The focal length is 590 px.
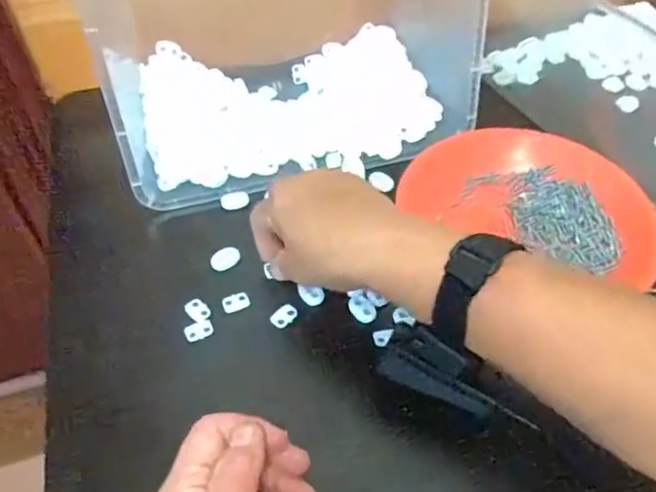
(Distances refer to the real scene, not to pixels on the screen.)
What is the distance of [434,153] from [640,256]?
176 millimetres

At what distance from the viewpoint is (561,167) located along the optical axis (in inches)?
19.52

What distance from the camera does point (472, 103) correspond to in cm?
51.1

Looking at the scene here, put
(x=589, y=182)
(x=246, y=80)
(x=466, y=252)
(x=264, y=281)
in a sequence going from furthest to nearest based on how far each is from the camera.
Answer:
(x=246, y=80)
(x=589, y=182)
(x=264, y=281)
(x=466, y=252)

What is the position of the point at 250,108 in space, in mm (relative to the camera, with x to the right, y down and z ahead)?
(-72, -128, 550)

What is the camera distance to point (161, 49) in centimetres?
53.8

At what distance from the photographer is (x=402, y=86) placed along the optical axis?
0.561 m

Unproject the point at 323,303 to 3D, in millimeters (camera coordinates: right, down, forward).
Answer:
(-3, 41, 424)

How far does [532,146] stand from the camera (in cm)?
50.2

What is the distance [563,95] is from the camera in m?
0.572

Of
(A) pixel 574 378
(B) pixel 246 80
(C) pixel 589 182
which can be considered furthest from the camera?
(B) pixel 246 80

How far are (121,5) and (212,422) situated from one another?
521 millimetres

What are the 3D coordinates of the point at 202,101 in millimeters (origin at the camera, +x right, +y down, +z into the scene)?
(-114, -131, 533)

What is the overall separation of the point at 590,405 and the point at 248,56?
53.8 cm

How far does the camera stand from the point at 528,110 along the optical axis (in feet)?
1.841

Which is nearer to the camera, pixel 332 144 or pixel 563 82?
pixel 332 144

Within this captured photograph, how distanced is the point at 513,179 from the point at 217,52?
374 millimetres

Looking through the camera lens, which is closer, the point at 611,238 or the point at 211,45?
the point at 611,238

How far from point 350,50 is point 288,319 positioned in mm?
304

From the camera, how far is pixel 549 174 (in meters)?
0.496

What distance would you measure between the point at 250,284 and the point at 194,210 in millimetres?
88

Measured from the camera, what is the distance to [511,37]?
0.631 meters

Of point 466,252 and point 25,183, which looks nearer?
point 466,252
